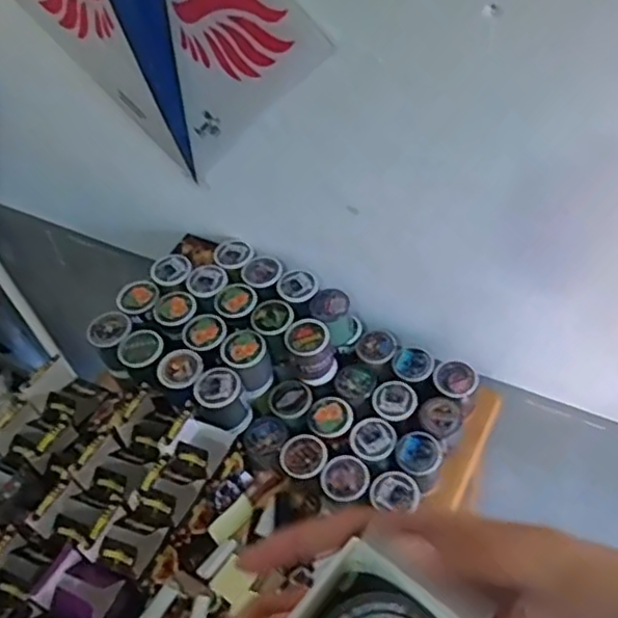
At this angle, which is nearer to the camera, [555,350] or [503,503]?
[555,350]

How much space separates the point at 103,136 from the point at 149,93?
16.6 cm

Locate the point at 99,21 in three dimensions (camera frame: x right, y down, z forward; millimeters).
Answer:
(-241, -333, 774)

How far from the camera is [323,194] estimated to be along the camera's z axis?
0.805 m

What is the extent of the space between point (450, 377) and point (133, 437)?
0.397m

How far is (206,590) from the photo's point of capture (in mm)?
786

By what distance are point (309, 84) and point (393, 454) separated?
435 mm

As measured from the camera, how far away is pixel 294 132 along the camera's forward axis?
753mm

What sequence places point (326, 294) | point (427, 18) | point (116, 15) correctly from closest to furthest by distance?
point (427, 18)
point (116, 15)
point (326, 294)

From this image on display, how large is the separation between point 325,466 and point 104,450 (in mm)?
263

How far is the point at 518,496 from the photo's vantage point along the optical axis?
39.07 inches

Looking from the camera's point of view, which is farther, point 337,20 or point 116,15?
point 116,15

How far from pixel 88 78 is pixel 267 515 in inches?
23.51

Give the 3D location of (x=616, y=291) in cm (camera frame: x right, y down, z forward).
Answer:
(32.8, -1.9, 68.8)

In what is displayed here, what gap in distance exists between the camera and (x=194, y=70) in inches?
29.72

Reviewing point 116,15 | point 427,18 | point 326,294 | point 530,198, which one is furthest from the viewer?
point 326,294

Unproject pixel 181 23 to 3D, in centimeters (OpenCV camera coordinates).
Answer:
(-13.6, -30.6, 71.2)

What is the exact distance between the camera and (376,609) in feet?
0.788

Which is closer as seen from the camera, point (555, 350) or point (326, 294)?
point (555, 350)

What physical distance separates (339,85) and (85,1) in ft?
1.063

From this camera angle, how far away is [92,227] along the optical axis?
3.904 ft

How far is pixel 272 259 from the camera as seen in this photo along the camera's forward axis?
93.8cm

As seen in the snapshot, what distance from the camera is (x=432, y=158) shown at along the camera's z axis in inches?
26.59
